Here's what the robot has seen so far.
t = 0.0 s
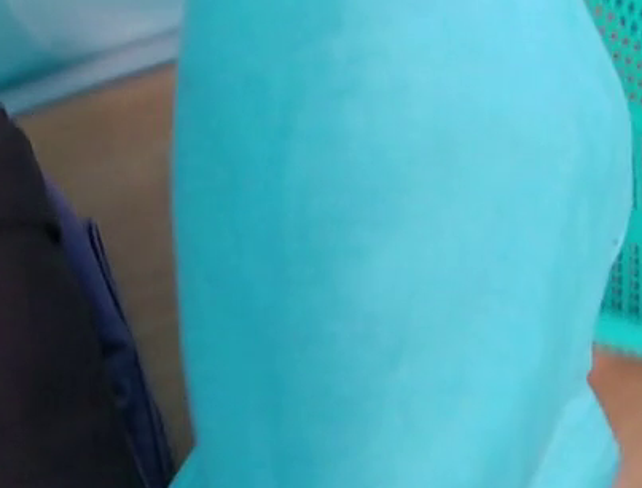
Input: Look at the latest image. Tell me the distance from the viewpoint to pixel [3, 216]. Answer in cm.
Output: Around 25.5cm.
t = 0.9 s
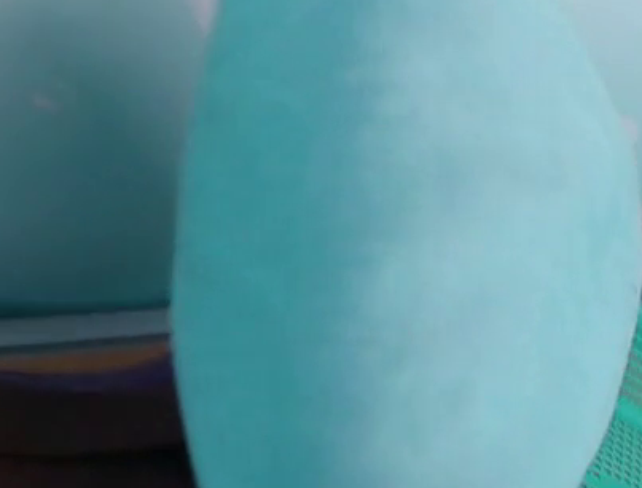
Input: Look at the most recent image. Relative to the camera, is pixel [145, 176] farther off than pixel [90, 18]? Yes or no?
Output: Yes.
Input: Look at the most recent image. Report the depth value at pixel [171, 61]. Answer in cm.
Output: Around 32.0cm.
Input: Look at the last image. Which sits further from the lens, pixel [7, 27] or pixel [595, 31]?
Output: Pixel [595, 31].
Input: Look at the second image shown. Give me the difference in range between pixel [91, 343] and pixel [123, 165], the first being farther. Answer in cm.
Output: Around 7.8cm.
